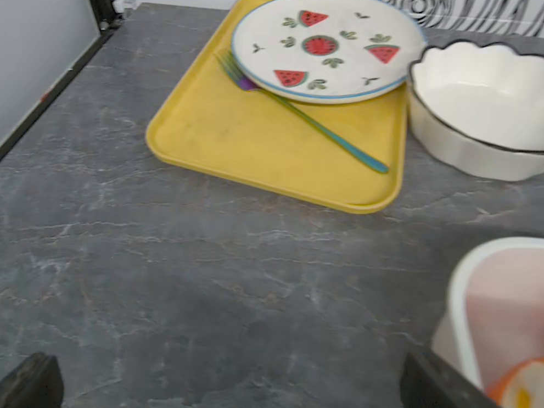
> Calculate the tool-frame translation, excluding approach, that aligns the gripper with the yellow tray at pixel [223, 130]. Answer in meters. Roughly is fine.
Left: 0.01 m, down: 0.05 m.
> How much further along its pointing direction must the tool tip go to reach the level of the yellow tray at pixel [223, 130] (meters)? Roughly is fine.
Roughly 0.26 m.
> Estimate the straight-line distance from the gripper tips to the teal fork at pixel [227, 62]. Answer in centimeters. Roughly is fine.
Roughly 35 cm.
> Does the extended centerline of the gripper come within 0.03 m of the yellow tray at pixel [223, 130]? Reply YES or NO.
NO.
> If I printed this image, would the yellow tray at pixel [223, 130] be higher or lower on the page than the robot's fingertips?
Higher.
